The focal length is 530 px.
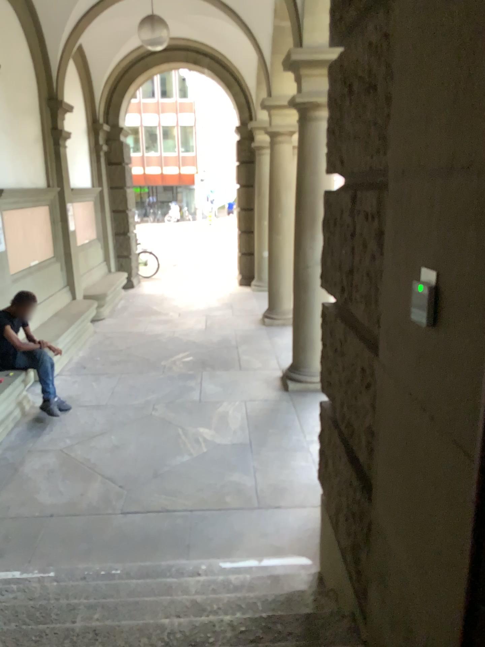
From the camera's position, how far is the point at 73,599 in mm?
2395

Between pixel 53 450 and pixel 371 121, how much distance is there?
13.0 ft

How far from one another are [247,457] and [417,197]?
3.61 m

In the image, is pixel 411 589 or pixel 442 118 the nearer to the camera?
pixel 442 118

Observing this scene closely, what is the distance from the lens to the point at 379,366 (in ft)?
5.10

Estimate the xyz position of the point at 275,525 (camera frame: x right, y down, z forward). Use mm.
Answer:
(228, 1408, 3566)

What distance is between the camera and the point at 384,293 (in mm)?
1444

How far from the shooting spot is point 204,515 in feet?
12.2

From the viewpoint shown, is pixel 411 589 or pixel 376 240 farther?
pixel 376 240

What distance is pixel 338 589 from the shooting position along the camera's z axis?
7.37 ft

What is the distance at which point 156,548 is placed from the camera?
3.29 metres

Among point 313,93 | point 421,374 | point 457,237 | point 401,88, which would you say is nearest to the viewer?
point 457,237

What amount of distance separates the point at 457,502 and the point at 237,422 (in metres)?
4.04

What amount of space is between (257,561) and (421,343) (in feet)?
7.50

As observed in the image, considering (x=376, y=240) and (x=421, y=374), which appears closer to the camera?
(x=421, y=374)

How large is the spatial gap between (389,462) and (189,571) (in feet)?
6.06

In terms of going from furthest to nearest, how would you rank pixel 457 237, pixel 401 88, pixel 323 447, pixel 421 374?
1. pixel 323 447
2. pixel 401 88
3. pixel 421 374
4. pixel 457 237

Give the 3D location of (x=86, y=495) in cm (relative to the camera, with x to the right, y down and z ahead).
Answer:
(-116, 134, 396)

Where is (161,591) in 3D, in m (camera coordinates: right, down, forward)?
(-0.38, 1.30, 2.50)

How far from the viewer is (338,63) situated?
2.06m

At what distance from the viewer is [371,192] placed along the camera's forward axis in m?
1.65

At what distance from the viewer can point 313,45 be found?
86.5 inches

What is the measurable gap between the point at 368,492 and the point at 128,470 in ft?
9.71
